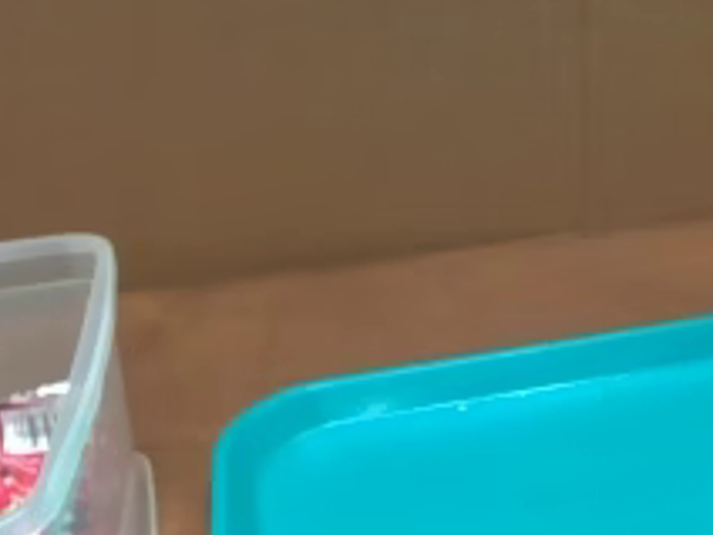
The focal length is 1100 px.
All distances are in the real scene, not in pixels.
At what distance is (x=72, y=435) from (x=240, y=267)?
1.153 feet

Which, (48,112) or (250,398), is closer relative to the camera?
(250,398)

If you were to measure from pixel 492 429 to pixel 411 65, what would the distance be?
0.23 metres

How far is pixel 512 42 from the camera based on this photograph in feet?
1.95

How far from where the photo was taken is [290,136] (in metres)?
0.61

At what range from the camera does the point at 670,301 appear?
1.795 ft

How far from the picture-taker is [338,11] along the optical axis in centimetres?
58.5

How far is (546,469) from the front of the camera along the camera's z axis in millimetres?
422

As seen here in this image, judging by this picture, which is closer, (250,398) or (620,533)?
(620,533)

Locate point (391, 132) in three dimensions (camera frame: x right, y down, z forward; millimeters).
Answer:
(22, -73, 612)

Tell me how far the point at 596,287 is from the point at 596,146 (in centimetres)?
9.5

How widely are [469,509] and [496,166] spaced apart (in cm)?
26.7

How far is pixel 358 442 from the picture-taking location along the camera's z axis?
0.46 metres

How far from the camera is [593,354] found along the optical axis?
0.48 metres

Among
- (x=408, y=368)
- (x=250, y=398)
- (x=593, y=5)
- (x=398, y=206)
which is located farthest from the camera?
(x=398, y=206)

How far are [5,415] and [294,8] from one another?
263 millimetres

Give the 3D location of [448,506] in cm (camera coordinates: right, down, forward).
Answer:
(3.6, 9.0, 40.8)

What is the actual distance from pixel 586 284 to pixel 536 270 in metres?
0.03

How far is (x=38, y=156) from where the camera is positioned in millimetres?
611

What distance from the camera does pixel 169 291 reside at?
2.069 feet

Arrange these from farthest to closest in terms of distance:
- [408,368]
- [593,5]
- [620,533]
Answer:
[593,5] > [408,368] > [620,533]

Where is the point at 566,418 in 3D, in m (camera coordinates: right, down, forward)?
(0.090, 0.064, 0.454)
